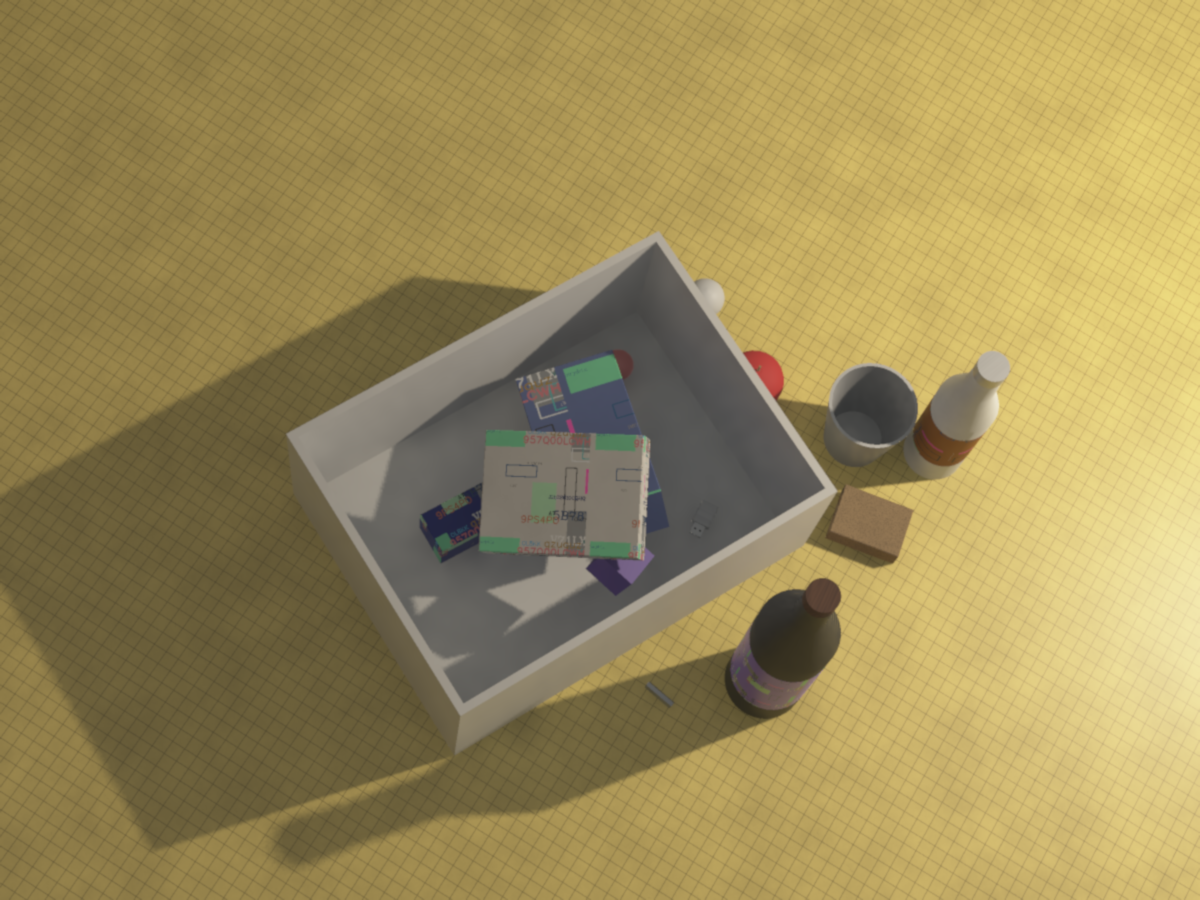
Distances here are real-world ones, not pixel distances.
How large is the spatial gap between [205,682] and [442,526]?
0.868ft

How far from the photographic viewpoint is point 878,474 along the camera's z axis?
2.161 meters

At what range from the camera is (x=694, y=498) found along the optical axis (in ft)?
6.991

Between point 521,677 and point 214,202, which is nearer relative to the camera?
point 521,677

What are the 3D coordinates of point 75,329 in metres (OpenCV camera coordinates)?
(-0.516, -0.119, 2.132)

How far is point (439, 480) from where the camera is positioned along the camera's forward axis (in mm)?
2112

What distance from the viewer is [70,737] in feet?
6.557

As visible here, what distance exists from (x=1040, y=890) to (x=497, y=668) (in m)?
0.552

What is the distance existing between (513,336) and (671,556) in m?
0.268

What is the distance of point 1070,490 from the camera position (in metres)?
2.175

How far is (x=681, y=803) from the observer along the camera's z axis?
2.032 metres

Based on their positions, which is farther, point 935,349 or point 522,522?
point 935,349

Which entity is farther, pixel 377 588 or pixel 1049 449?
pixel 1049 449

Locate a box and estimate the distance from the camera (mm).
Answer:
[564,494], 1931 mm

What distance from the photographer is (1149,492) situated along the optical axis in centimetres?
218.2

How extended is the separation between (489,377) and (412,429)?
0.297ft

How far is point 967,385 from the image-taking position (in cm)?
199.1

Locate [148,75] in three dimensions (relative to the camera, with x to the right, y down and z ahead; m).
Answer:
(-0.465, -0.386, 2.232)
